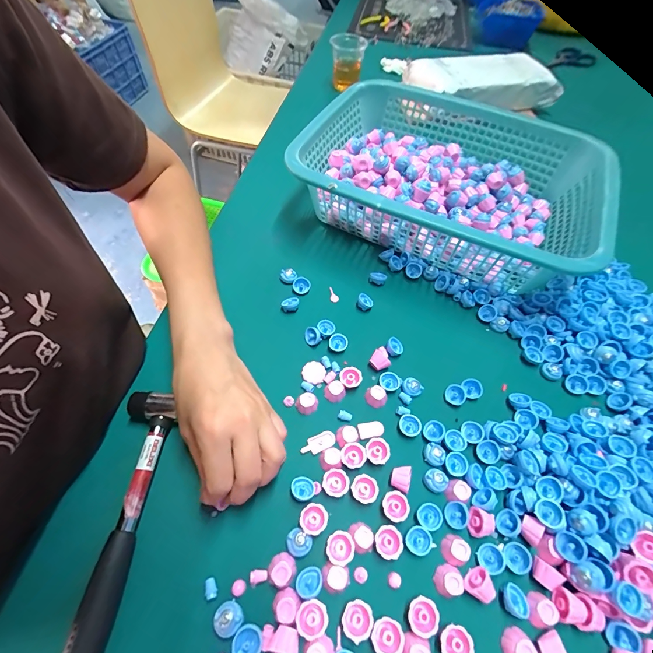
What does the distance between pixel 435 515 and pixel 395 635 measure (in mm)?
82

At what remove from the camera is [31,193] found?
0.629 ft

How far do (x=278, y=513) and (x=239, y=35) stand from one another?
1.844 metres

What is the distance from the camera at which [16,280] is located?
0.176 m

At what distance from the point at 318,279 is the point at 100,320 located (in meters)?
0.223

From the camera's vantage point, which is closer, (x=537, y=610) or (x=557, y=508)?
(x=537, y=610)

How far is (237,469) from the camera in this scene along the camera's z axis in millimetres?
232

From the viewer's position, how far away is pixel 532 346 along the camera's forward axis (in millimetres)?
354

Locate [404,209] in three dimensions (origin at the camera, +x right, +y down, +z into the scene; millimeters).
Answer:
(78, -117, 332)

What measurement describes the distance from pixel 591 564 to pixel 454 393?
0.149m

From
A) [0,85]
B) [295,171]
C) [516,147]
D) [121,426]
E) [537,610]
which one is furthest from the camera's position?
[516,147]

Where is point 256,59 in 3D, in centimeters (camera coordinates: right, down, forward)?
(-29.9, -113.5, 141.8)

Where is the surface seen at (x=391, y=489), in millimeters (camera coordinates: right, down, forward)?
(53, 133, 273)

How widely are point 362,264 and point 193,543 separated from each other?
1.068 feet

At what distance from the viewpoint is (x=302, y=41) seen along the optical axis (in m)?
1.462

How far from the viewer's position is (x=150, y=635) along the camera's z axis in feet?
0.730

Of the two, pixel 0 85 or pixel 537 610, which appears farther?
pixel 537 610

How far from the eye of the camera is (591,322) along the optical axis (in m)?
0.354

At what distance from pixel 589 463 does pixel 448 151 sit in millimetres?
415

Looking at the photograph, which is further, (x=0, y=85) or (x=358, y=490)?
(x=358, y=490)

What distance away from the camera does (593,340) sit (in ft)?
1.134

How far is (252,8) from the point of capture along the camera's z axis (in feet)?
4.390

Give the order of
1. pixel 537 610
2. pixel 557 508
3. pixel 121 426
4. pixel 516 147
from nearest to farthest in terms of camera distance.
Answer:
1. pixel 537 610
2. pixel 557 508
3. pixel 121 426
4. pixel 516 147
